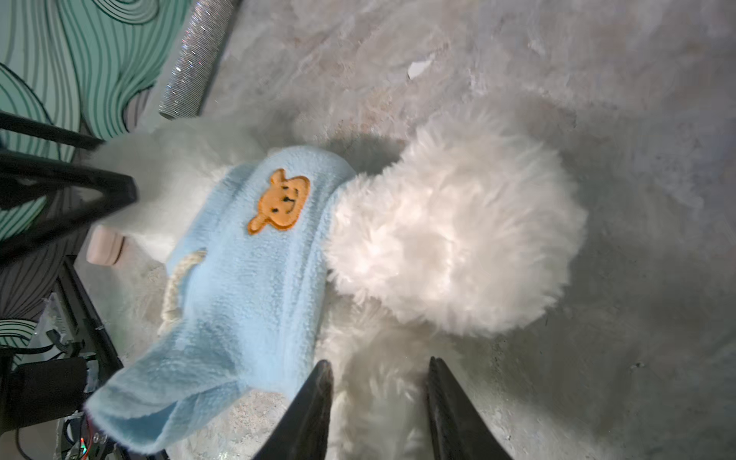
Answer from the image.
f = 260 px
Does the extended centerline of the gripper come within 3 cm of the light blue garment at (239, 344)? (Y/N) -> N
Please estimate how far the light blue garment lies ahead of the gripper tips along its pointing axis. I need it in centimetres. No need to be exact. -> 3
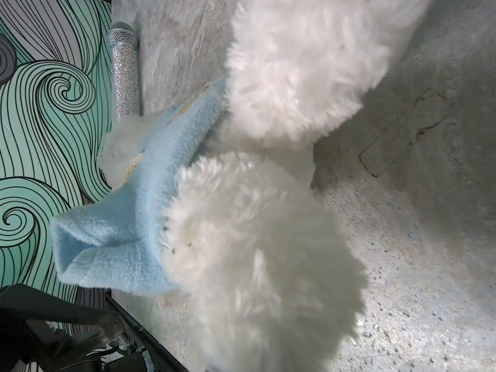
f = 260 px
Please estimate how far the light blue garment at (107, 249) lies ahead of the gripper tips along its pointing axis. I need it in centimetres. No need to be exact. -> 5
